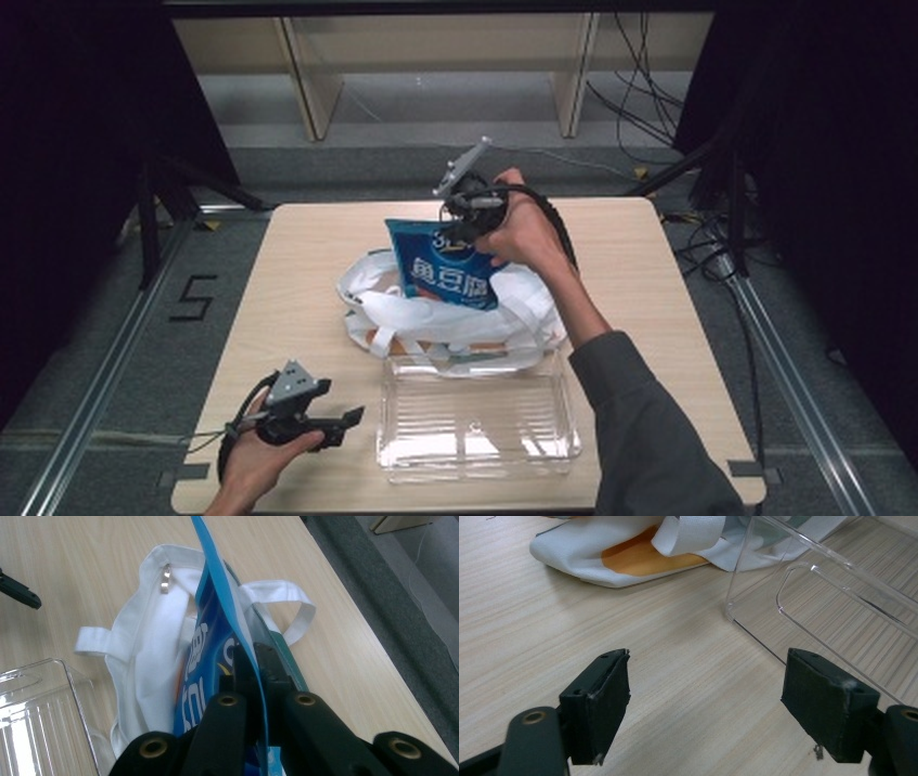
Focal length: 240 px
Question: Determine whether the point at 884,646 is positioned farther from the camera than the point at 580,664.
Answer: yes

Question: Determine whether the point at 686,753 is positioned farther from the camera than the tote bag seen at 622,549.
Answer: no

Question: Determine whether the point at 796,762 is positioned farther from the camera than the point at 779,661.
Answer: no

Question: What distance separates the point at 715,679 from the camera?
Answer: The depth is 14.6 cm.

Question: Range to the point at 670,549?
Answer: Maybe 14.7 cm.

Question: Compute the norm of the vector from the point at 686,753 to the tote bag seen at 622,549.
Answer: Just about 15.3 cm.

